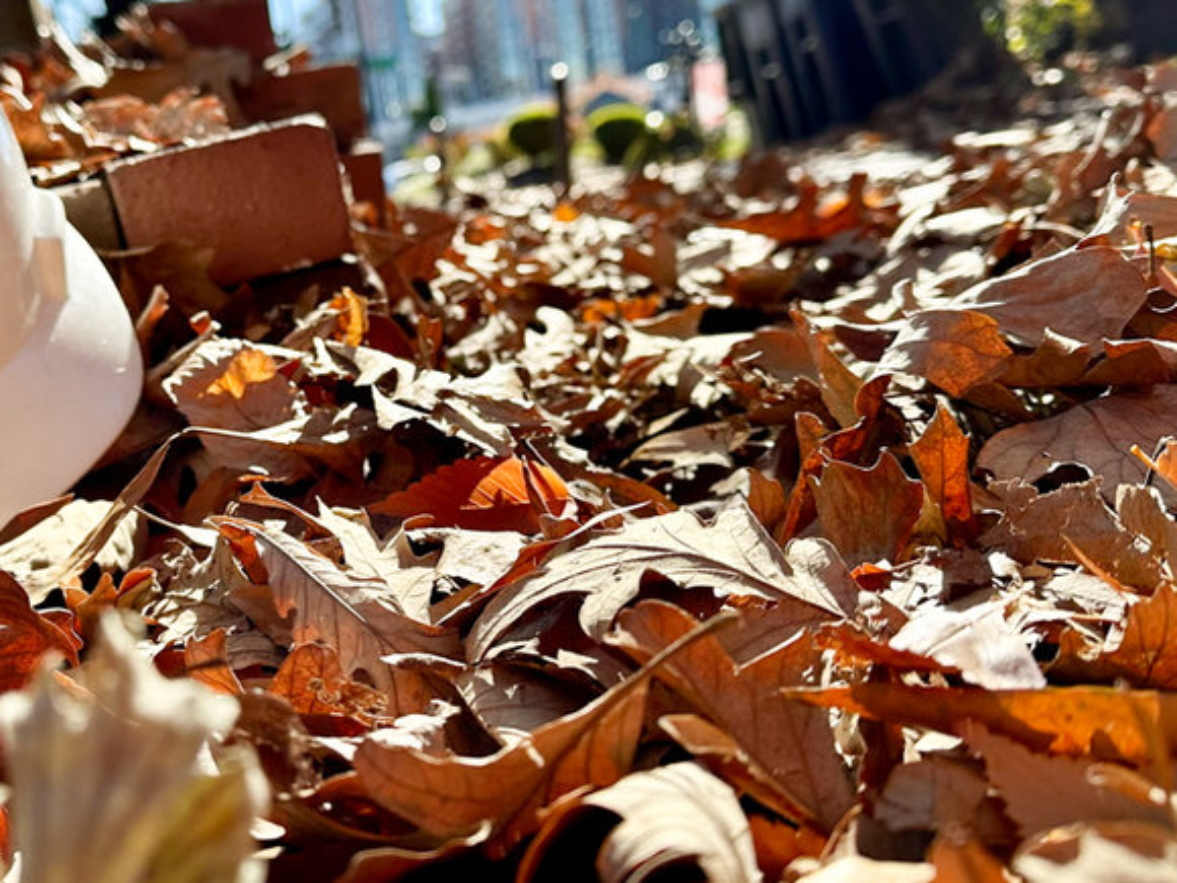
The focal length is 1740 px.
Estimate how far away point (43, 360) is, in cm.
71.7
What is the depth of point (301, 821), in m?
0.394
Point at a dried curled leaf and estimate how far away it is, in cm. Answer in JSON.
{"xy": [63, 877], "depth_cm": 30.2}
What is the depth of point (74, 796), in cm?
30.3
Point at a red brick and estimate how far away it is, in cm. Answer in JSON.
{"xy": [240, 197], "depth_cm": 86.6}
